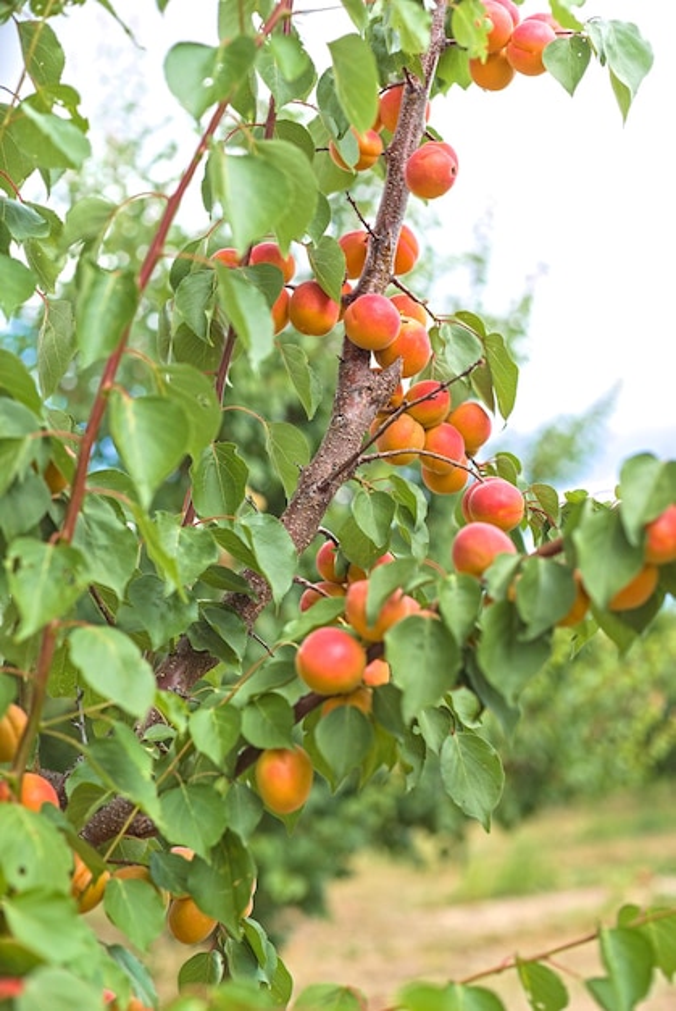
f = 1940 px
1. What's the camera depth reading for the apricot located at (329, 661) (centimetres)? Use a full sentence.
In this image, the depth of the apricot located at (329, 661) is roughly 128cm.
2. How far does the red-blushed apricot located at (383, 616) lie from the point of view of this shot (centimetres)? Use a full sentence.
The distance between the lens and the red-blushed apricot located at (383, 616) is 130cm.
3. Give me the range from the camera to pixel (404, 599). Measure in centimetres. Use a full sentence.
The camera depth at pixel (404, 599) is 132cm.
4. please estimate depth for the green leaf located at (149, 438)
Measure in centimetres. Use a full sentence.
The camera sees the green leaf located at (149, 438) at a depth of 120cm.
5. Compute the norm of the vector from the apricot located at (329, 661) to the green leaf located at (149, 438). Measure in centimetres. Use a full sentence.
distance from the apricot located at (329, 661) to the green leaf located at (149, 438) is roughly 20cm
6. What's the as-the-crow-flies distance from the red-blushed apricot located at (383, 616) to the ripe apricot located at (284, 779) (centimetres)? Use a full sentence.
A string stretched from the red-blushed apricot located at (383, 616) to the ripe apricot located at (284, 779) would measure 13cm.
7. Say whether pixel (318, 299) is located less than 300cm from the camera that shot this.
Yes.
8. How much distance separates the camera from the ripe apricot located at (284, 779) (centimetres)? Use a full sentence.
The camera sees the ripe apricot located at (284, 779) at a depth of 133cm.
